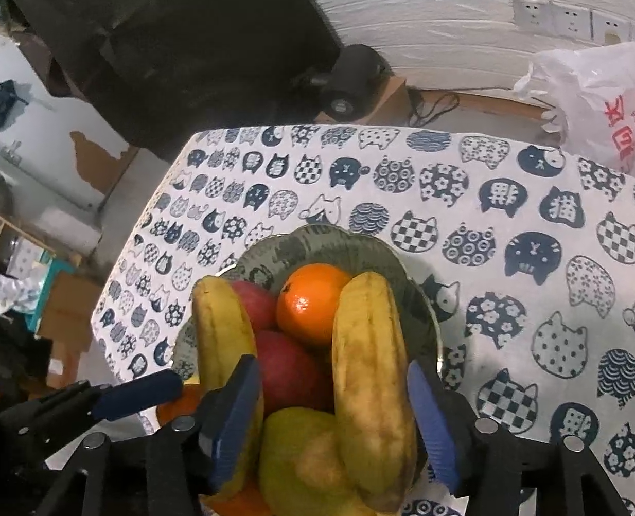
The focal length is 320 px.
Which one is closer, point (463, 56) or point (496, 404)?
point (496, 404)

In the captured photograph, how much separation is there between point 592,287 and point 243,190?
38.1 centimetres

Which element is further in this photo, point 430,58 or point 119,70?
point 430,58

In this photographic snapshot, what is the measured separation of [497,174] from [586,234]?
3.28 inches

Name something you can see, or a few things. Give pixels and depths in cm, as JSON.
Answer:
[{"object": "pear", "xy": [307, 471], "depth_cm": 12.0}]

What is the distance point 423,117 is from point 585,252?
753mm

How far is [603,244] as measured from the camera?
0.148 metres

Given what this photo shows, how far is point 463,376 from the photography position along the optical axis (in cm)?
16.5

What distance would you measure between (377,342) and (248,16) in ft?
2.462

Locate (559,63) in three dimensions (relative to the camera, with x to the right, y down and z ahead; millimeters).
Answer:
(414, -358, 357)

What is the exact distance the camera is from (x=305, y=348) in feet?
0.657

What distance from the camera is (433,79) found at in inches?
28.54

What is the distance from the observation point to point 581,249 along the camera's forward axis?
0.503 feet

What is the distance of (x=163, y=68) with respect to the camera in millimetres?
497

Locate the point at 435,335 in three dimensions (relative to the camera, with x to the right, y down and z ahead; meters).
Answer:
(0.059, 0.038, 0.148)

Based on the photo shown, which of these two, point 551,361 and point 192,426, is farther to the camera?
point 551,361

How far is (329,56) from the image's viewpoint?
2.499 ft

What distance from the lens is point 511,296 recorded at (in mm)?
168
